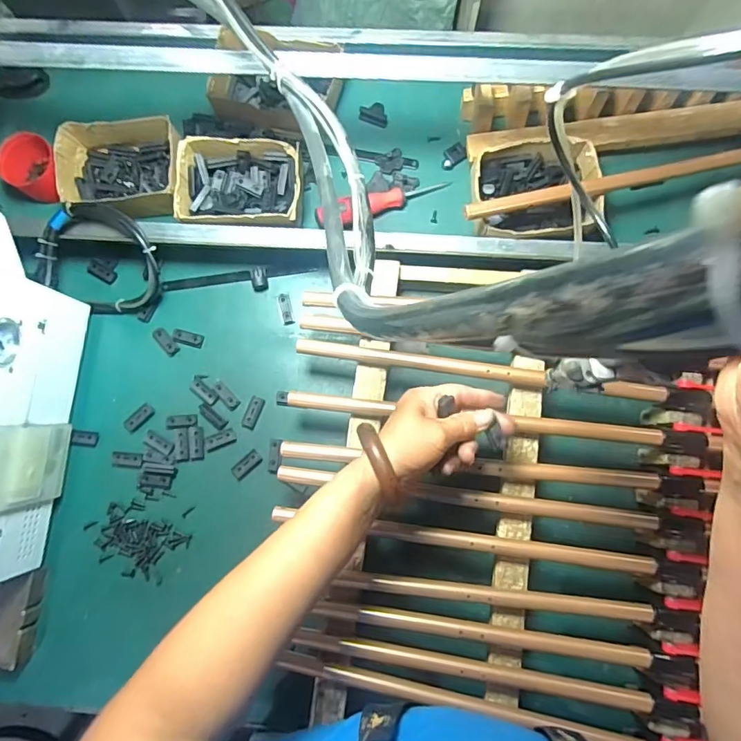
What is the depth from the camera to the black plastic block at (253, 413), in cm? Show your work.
Edges: (259, 397), (246, 429)
Physical size parallel to the image plane ~ 4.0 cm
Size in the image = sqrt((259 - 246)**2 + (429 - 397)**2) = 35 px
Focal length ~ 490 px
Distance = focal length * physical size / size in the image = 490 * 4.0 / 35 = 56.0 cm
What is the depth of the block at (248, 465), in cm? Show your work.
Edges: (233, 476), (259, 453)
Physical size parallel to the image plane ~ 4.0 cm
Size in the image = sqrt((259 - 233)**2 + (476 - 453)**2) = 35 px
Distance = focal length * physical size / size in the image = 490 * 4.0 / 35 = 56.0 cm
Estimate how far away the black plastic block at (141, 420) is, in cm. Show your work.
Edges: (125, 430), (152, 406)
Physical size parallel to the image plane ~ 4.1 cm
Size in the image = sqrt((152 - 125)**2 + (430 - 406)**2) = 36 px
Distance = focal length * physical size / size in the image = 490 * 4.1 / 36 = 55.8 cm
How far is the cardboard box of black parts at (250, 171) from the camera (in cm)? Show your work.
Edges: (175, 184), (302, 184)
Physical size parallel to the image plane ~ 14.7 cm
Size in the image = 302 - 175 = 127 px
Distance = focal length * physical size / size in the image = 490 * 14.7 / 127 = 56.7 cm
